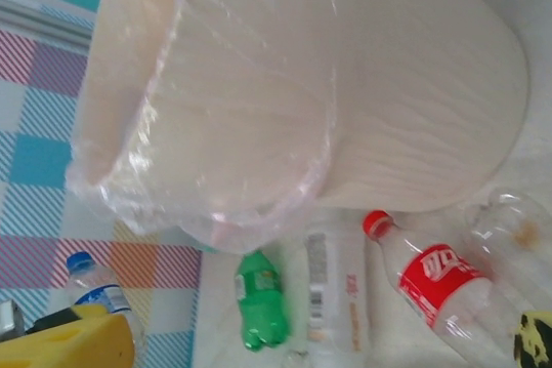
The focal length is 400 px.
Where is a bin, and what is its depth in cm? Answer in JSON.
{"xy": [300, 78], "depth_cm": 19.6}
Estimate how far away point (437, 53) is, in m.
0.266
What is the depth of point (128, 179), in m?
0.202
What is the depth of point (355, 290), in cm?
42.2
